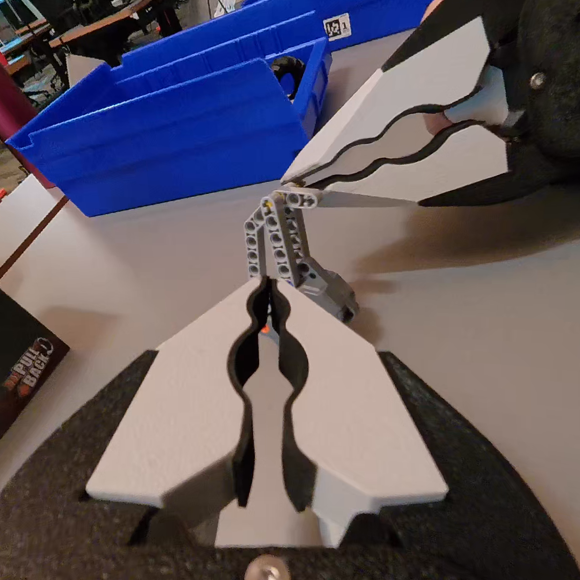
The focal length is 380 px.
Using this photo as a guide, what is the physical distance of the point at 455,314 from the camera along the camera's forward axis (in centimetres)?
21.0

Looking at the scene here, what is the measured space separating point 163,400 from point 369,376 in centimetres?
4.7

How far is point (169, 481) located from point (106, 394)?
0.028m

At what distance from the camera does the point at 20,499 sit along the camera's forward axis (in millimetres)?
58

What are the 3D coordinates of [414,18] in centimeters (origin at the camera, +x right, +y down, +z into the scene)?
(18.6, -40.4, 62.0)

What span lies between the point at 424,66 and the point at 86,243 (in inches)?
14.29

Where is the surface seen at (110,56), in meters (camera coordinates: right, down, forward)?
(-1.396, -1.786, 3.023)

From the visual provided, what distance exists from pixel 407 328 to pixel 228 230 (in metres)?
0.187

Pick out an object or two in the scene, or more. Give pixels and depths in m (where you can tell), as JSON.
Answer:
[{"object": "pale table", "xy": [502, 358], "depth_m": 0.185}, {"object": "black wheel", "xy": [288, 71]}, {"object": "grey Technic beam assembly", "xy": [278, 246], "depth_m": 0.177}]

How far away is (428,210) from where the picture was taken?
27.7 cm

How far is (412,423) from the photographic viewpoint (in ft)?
0.252

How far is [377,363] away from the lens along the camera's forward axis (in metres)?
0.093

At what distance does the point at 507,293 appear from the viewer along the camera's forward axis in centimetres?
21.1

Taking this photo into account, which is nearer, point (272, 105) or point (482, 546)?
point (482, 546)

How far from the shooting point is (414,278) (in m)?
0.237

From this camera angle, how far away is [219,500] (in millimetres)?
68
